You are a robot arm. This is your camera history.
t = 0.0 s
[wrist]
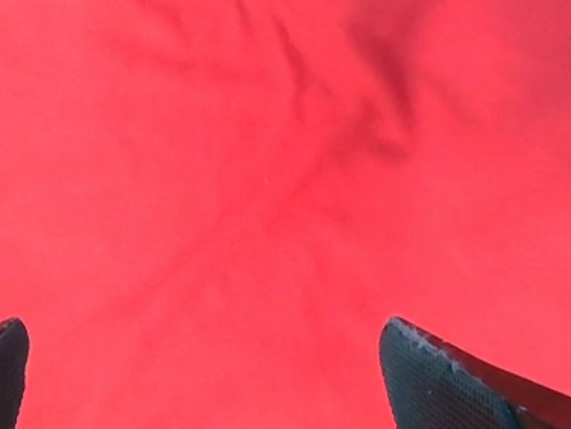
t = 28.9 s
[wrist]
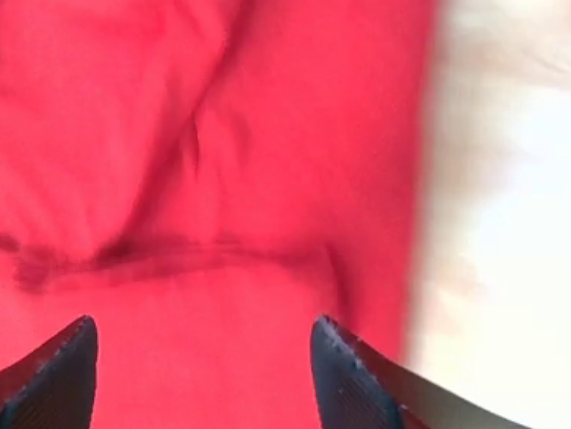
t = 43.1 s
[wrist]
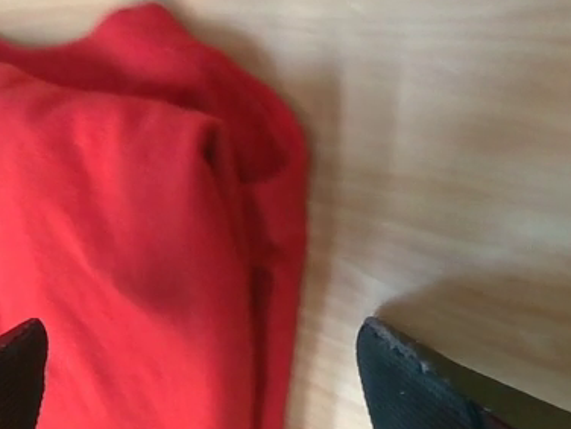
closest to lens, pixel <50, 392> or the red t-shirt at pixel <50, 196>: red t-shirt at pixel <50, 196>
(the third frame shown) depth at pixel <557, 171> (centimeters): 11.5
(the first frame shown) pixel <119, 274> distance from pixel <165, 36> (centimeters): 13.2
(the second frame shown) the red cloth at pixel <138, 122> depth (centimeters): 20.0
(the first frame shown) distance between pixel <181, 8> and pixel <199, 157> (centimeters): 7.4
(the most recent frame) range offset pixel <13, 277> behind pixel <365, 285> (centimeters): 4.0
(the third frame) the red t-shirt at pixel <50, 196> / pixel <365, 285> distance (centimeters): 8.8
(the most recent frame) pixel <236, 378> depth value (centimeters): 15.2
